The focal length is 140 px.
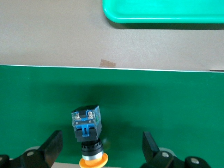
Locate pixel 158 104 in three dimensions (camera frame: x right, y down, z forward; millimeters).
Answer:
(64, 28, 188)

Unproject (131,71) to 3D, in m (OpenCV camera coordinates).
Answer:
(0.027, -0.017, 0.186)

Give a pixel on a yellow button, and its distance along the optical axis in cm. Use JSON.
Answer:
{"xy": [87, 133], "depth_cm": 15.9}

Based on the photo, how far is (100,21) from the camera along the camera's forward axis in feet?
0.81

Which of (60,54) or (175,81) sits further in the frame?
(60,54)

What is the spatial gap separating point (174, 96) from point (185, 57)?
9.9 cm

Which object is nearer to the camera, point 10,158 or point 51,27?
point 10,158

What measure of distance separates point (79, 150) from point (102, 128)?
52mm

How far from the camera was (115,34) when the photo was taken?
0.25 meters

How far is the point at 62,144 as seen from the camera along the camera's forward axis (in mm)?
151

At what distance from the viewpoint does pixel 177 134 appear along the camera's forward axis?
191 mm

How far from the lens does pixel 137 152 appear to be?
199 millimetres

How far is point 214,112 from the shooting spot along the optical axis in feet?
0.60

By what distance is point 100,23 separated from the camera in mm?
249

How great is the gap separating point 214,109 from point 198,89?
0.04 m

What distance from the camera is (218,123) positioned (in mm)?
185

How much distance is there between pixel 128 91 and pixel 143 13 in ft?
0.49

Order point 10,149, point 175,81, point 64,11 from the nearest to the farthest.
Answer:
point 175,81, point 10,149, point 64,11
